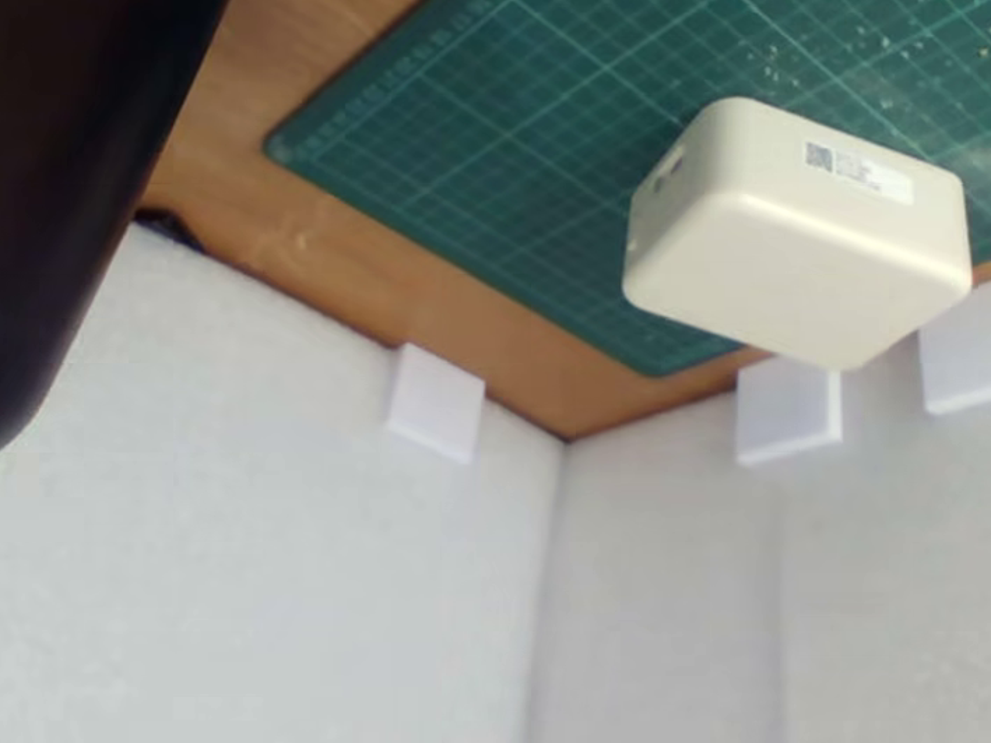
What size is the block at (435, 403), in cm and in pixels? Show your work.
Real size ≈ 6.3 cm
Edge pixels: (417, 442), (453, 365)
Size in the image = √((453 − 417)² + (442 − 365)²) = 85 px
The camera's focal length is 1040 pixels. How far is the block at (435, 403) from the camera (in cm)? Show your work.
Distance = focal length × real size ÷ size in the image = 1040 × 6.3 ÷ 85 = 77.1 cm
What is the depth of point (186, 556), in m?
0.61
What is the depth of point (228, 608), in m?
0.61
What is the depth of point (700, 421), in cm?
72.5
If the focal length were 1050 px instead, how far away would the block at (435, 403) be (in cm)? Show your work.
Distance = focal length × real size ÷ size in the image = 1050 × 6.3 ÷ 85 = 77.8 cm
